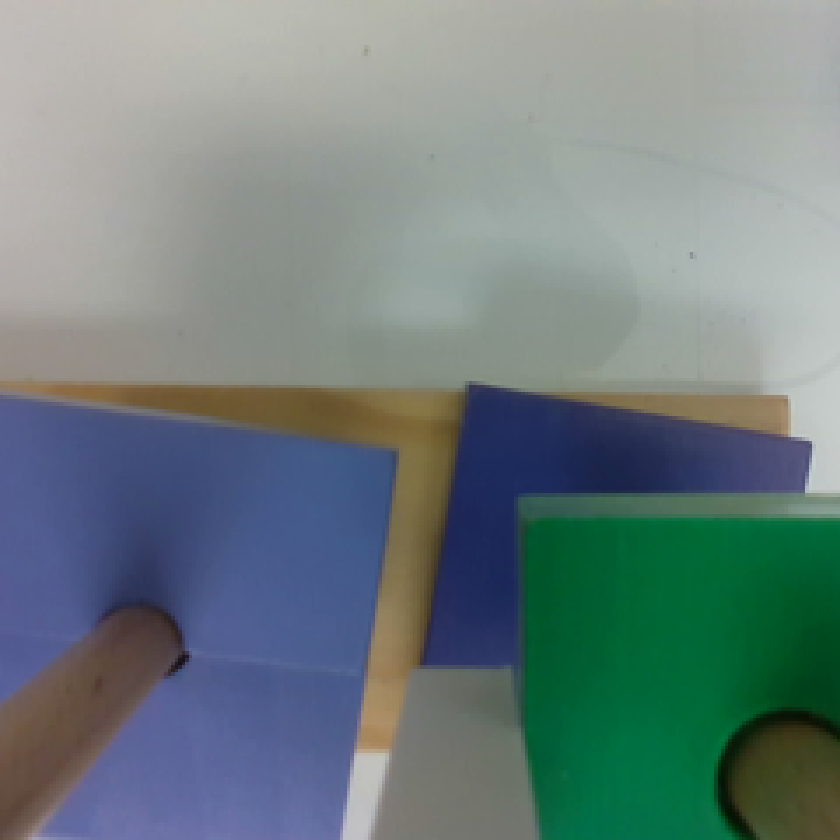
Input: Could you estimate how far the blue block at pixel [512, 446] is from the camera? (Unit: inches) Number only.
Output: 9.5
